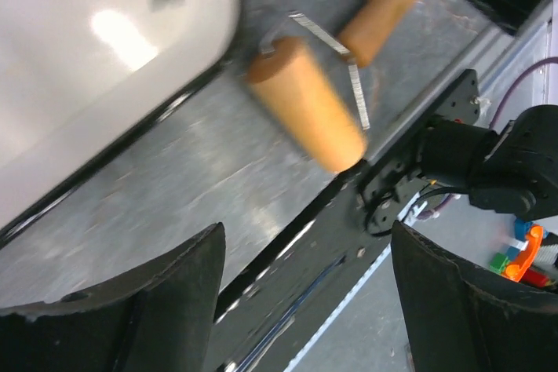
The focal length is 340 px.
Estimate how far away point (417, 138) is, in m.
0.339
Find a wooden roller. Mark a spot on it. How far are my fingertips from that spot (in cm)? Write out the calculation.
Where the fingertips would meet: pixel (308, 231), depth ≈ 14.9 cm
Wooden roller: pixel (289, 84), depth ≈ 19.6 cm
Forward = object depth - fingertip depth = 19.6 - 14.9 = 4.7 cm
Right of the fingertips ≈ -1.1 cm
Down from the fingertips ≈ -7.9 cm
Total distance = √(forward² + right² + down²) = √(4.7² + (-1.1)² + (-7.9)²) = 9.3 cm
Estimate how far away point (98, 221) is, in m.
0.188
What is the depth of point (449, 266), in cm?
9.8
